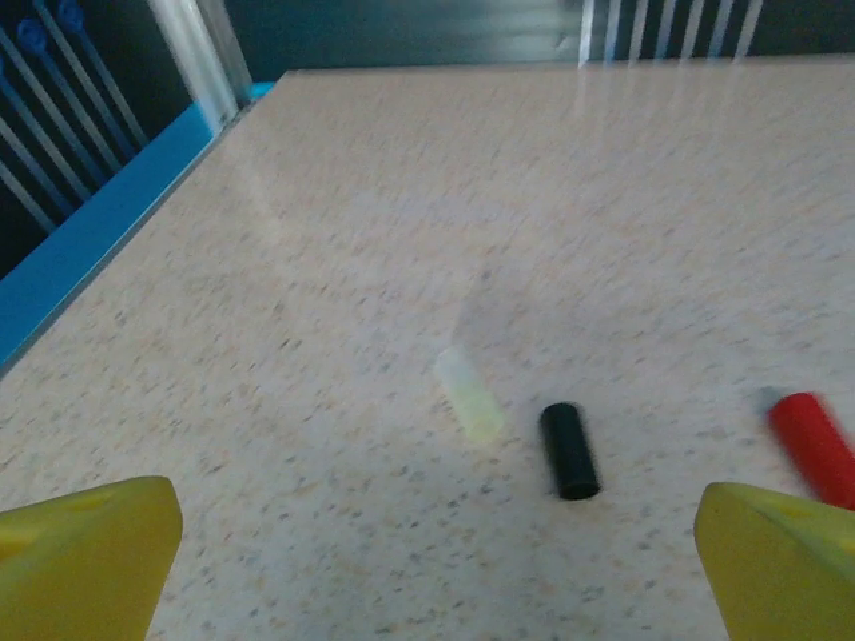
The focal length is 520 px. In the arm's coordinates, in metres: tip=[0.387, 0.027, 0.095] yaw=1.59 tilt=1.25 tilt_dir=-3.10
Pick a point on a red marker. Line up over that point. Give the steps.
Red marker: at (806, 428)
Going straight down, the gripper lands at: (461, 634)
Gap right in the image ≈ 0.117 m
Gap up in the image ≈ 0.055 m
Image right, in the arm's axes = (cos(yaw), sin(yaw)) = (cos(1.59), sin(1.59)) = (-0.019, 1.000)
Image up, in the arm's axes = (-sin(yaw), cos(yaw)) = (-1.000, -0.019)
Move = gap right * image right + gap up * image up = 0.117 * (-0.019, 1.000) + 0.055 * (-1.000, -0.019) = (-0.057, 0.116) m
Target = tip + move = (0.387, 0.027) + (-0.057, 0.116) = (0.330, 0.143) m
Length of the move = sqrt((-0.057)^2 + 0.116^2) = 0.129 m
Lined up before the move (within 0.02 m)? 0.129 >= 0.02, so no
